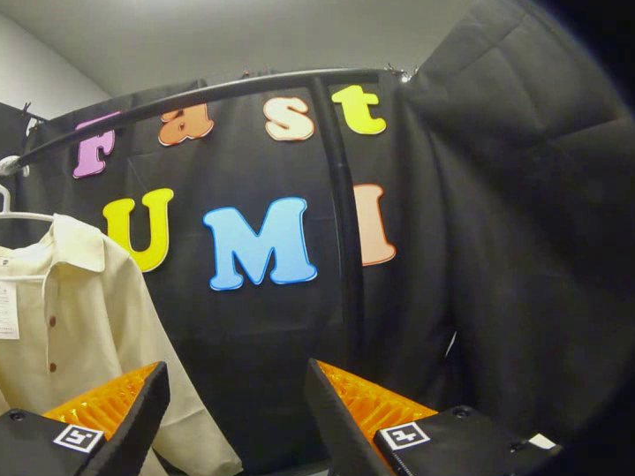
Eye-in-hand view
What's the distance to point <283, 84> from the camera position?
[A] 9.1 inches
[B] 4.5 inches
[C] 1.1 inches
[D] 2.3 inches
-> A
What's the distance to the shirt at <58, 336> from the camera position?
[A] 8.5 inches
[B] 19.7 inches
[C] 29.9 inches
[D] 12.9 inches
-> A
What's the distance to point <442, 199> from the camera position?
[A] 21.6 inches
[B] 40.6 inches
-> B
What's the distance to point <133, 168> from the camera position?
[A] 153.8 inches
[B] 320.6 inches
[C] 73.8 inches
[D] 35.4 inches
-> D
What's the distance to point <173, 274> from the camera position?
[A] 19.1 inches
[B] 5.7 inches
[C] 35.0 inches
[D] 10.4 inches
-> C
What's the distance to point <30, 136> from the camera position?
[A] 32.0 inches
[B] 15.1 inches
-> A
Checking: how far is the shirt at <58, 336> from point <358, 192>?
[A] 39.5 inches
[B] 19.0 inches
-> A
